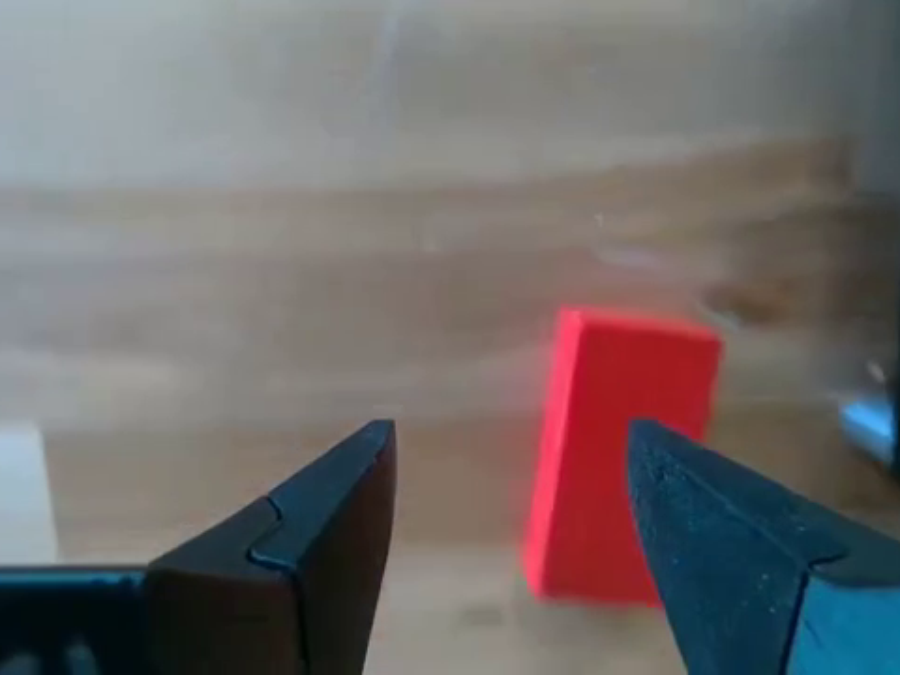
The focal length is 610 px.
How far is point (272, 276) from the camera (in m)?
0.135
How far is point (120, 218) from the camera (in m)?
0.131
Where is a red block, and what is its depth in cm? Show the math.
Pixel: (632, 362)
Endpoints: (600, 600), (642, 318)
Size in pixels = sqrt((642 - 600)^2 + (600 - 318)^2) = 285 px
Actual size: about 6.2 cm
Distance = focal length * actual size / size in pixels = 610 * 6.2 / 285 = 13.3 cm
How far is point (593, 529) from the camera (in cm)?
13.1
